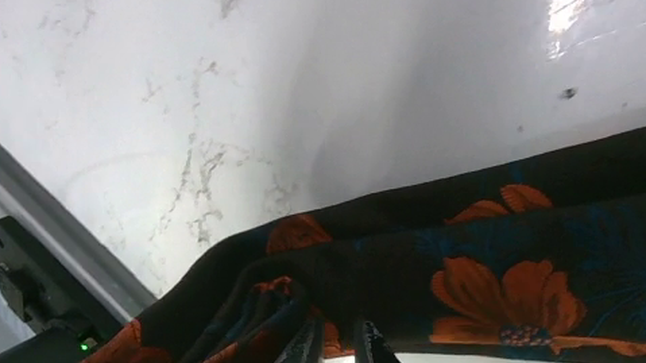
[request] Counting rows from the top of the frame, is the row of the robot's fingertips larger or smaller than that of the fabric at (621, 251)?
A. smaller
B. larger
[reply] B
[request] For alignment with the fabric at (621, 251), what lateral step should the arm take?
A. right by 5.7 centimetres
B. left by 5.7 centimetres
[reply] A
